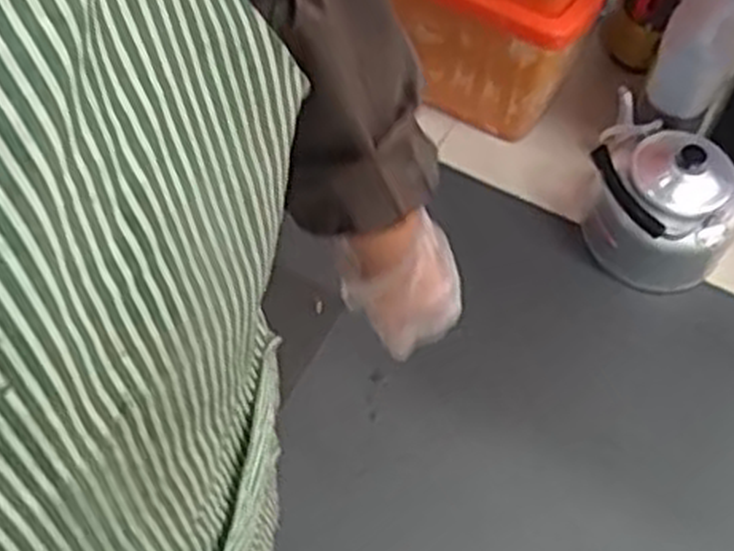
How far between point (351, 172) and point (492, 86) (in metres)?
1.219

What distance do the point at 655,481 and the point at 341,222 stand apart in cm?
111.0

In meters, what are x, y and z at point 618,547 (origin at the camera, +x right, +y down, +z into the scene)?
(0.385, 0.415, 1.432)

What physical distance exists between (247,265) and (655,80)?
59.22 inches

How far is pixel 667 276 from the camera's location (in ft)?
5.104

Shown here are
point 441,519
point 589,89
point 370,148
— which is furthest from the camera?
point 589,89

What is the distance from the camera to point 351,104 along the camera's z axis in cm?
49.4

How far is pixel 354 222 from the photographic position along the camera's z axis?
554mm

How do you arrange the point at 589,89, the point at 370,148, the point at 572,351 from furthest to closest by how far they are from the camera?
the point at 589,89
the point at 572,351
the point at 370,148

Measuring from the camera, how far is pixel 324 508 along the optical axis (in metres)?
1.394

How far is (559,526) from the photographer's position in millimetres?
1433

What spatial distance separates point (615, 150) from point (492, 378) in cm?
43.6

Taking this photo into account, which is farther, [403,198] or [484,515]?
[484,515]

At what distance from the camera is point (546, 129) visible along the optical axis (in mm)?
1860

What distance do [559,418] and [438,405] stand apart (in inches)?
7.84

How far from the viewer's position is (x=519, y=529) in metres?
1.427

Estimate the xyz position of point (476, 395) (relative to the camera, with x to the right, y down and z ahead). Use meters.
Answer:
(0.177, 0.194, 1.517)

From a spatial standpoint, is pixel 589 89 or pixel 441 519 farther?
pixel 589 89

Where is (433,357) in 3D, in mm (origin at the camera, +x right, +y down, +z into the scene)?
(109, 133, 1534)

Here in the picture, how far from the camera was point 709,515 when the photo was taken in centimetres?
148.1

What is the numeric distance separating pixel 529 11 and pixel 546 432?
66.9 centimetres

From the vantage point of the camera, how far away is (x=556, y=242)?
1641 millimetres

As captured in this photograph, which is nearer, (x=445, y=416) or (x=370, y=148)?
(x=370, y=148)
